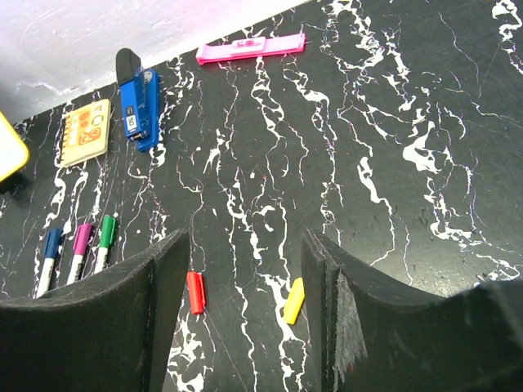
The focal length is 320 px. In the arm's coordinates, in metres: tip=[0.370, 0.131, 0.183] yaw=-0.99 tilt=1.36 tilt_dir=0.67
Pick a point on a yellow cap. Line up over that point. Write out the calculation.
Yellow cap: pixel (297, 296)
Where the gripper would land: (317, 295)
Offset right in the picture ≈ -0.017 m
Offset up in the picture ≈ -0.001 m
Picture right, in the arm's axes = (cos(yaw), sin(yaw)) = (cos(-0.99), sin(-0.99)) = (0.549, -0.836)
Picture up, in the arm's axes = (-sin(yaw), cos(yaw)) = (0.836, 0.549)
Move = offset right · picture right + offset up · picture up = -0.017 · (0.549, -0.836) + (-0.001) · (0.836, 0.549) = (-0.010, 0.014) m
Goal = tip + move = (0.370, 0.131) + (-0.010, 0.014) = (0.360, 0.145) m
Length of the move = √((-0.010)² + 0.014²) = 0.017 m
Lined up to begin with (within 0.02 m)? 0.017 < 0.02, so yes
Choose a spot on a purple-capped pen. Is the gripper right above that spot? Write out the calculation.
Purple-capped pen: pixel (82, 236)
Where the gripper would land: (317, 295)
Offset right in the picture ≈ -0.286 m
Offset up in the picture ≈ 0.087 m
Picture right, in the arm's axes = (cos(yaw), sin(yaw)) = (cos(-0.99), sin(-0.99)) = (0.549, -0.836)
Picture up, in the arm's axes = (-sin(yaw), cos(yaw)) = (0.836, 0.549)
Move = offset right · picture right + offset up · picture up = -0.286 · (0.549, -0.836) + 0.087 · (0.836, 0.549) = (-0.084, 0.287) m
Goal = tip + move = (0.370, 0.131) + (-0.084, 0.287) = (0.286, 0.418) m
Length of the move = √((-0.084)² + 0.287²) = 0.299 m
Lined up (within 0.02 m)? 0.299 ≥ 0.02, so no
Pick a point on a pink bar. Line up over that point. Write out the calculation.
Pink bar: pixel (248, 48)
Where the gripper would land: (317, 295)
Offset right in the picture ≈ -0.063 m
Offset up in the picture ≈ 0.328 m
Picture right, in the arm's axes = (cos(yaw), sin(yaw)) = (cos(-0.99), sin(-0.99)) = (0.549, -0.836)
Picture up, in the arm's axes = (-sin(yaw), cos(yaw)) = (0.836, 0.549)
Move = offset right · picture right + offset up · picture up = -0.063 · (0.549, -0.836) + 0.328 · (0.836, 0.549) = (0.240, 0.233) m
Goal = tip + move = (0.370, 0.131) + (0.240, 0.233) = (0.610, 0.364) m
Length of the move = √(0.240² + 0.233²) = 0.334 m
Lined up to begin with (within 0.02 m)? 0.334 ≥ 0.02, so no
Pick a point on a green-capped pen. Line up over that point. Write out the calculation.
Green-capped pen: pixel (109, 222)
Where the gripper would land: (317, 295)
Offset right in the picture ≈ -0.247 m
Offset up in the picture ≈ 0.101 m
Picture right, in the arm's axes = (cos(yaw), sin(yaw)) = (cos(-0.99), sin(-0.99)) = (0.549, -0.836)
Picture up, in the arm's axes = (-sin(yaw), cos(yaw)) = (0.836, 0.549)
Move = offset right · picture right + offset up · picture up = -0.247 · (0.549, -0.836) + 0.101 · (0.836, 0.549) = (-0.051, 0.262) m
Goal = tip + move = (0.370, 0.131) + (-0.051, 0.262) = (0.319, 0.393) m
Length of the move = √((-0.051)² + 0.262²) = 0.267 m
Lined up to begin with (within 0.02 m)? 0.267 ≥ 0.02, so no
